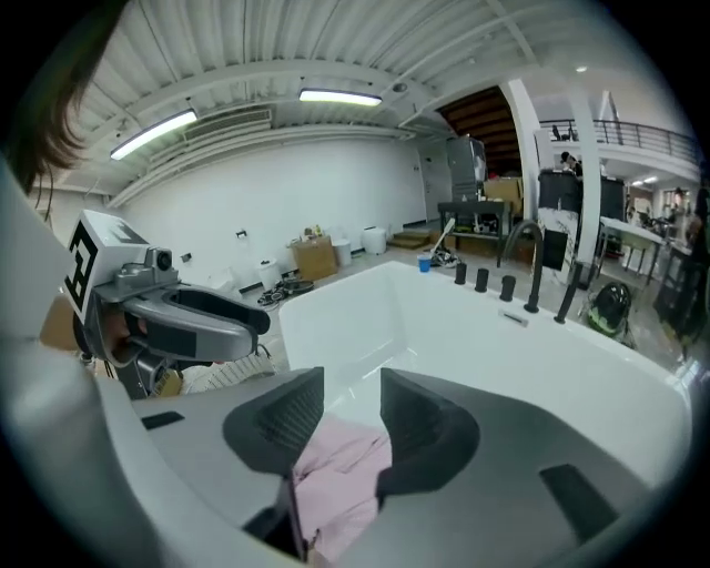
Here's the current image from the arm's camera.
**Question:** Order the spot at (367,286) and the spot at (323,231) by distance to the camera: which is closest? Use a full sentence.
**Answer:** Weighing the spot at (367,286) against the spot at (323,231) for camera distance, the nearer is the spot at (367,286).

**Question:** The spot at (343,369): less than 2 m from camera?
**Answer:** Yes

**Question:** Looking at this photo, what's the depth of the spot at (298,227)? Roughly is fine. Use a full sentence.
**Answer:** The spot at (298,227) has a depth from the camera of 2.9 m.

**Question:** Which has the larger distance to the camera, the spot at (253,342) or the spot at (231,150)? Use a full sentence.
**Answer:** Of the spot at (253,342) and the spot at (231,150), the one with the larger depth is the spot at (231,150).

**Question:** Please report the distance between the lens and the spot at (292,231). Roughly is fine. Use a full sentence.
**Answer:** The camera sees the spot at (292,231) at a depth of 2.9 m.

